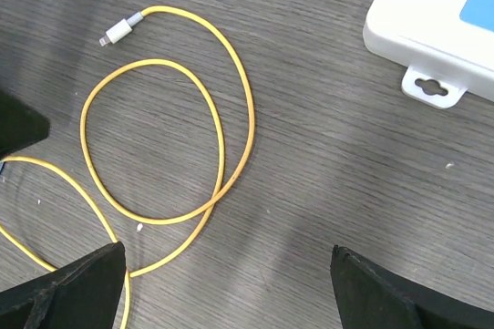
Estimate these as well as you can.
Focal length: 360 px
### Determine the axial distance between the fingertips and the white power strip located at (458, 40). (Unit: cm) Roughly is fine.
6 centimetres

